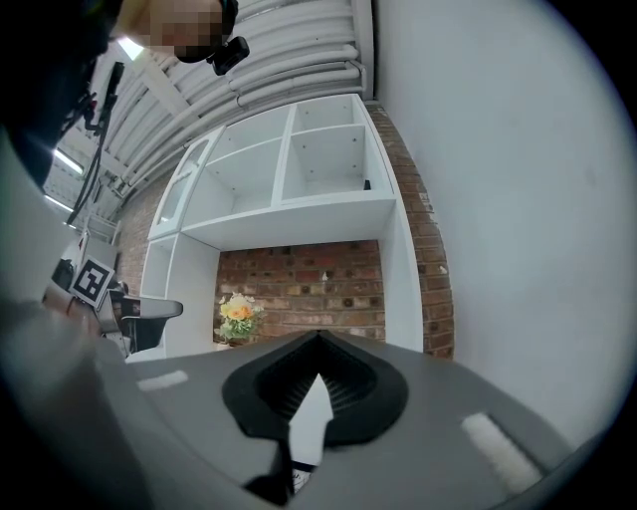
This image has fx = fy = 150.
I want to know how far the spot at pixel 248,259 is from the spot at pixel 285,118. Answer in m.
My estimate is 0.73 metres.

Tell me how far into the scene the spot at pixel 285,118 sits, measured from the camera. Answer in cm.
Around 58 centimetres.

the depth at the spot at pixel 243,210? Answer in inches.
I'd estimate 27 inches.

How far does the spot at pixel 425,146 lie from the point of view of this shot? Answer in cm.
The depth is 55 centimetres.

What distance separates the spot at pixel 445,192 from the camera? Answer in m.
Somewhere near 0.49 metres.

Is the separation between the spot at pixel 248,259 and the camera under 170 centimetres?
yes

